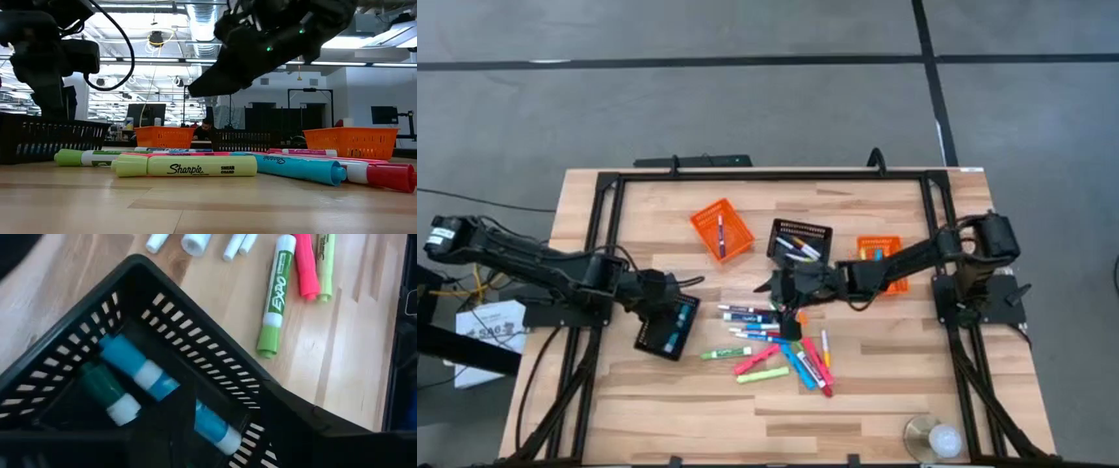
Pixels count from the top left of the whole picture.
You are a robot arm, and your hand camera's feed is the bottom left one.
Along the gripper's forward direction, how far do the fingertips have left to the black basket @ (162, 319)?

about 1.2 inches

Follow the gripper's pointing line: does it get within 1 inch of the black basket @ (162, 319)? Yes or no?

no

